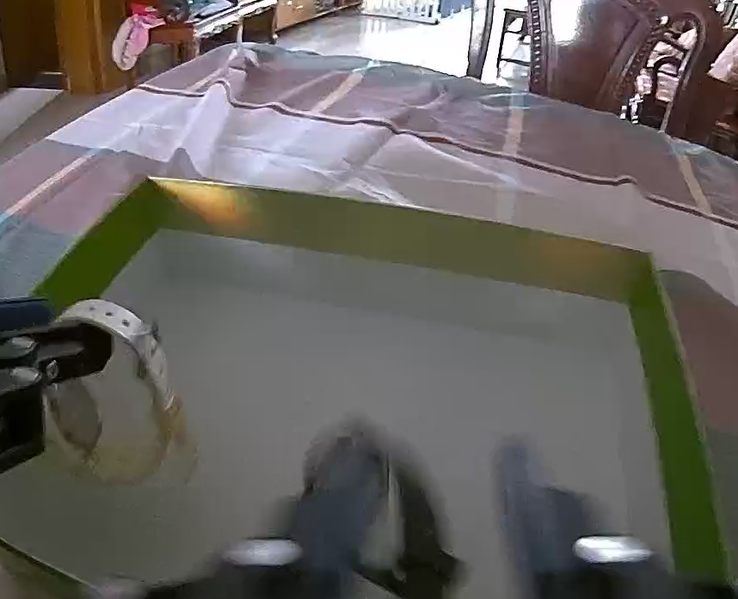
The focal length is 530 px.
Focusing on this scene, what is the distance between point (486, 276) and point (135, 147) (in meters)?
0.378

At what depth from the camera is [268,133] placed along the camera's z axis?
1.603 feet

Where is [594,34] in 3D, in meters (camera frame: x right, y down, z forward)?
(0.375, -0.466, 0.774)

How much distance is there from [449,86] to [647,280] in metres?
0.463

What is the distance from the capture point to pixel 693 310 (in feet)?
1.004

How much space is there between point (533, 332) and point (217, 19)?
10.218ft

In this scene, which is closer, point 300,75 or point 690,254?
point 690,254

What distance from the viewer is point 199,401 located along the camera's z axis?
0.249 meters

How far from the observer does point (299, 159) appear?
1.472 ft

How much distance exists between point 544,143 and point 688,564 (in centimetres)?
44.9

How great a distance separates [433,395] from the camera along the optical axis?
0.258m

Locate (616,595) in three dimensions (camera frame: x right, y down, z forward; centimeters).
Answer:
(3.4, 4.2, 6.1)

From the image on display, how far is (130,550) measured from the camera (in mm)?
187

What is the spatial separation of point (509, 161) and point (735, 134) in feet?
7.485

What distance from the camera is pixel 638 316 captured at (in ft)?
0.791

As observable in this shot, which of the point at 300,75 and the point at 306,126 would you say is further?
the point at 300,75

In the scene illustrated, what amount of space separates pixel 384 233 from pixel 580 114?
1.480 feet

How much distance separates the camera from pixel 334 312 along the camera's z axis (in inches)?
11.71

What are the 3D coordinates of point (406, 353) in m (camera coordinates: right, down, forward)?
(0.019, 0.028, 0.277)

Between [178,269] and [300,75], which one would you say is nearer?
[178,269]

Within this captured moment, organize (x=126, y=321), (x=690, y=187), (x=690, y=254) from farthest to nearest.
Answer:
(x=690, y=187)
(x=690, y=254)
(x=126, y=321)

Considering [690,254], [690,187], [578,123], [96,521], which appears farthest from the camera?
[578,123]

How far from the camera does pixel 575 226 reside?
38.8cm
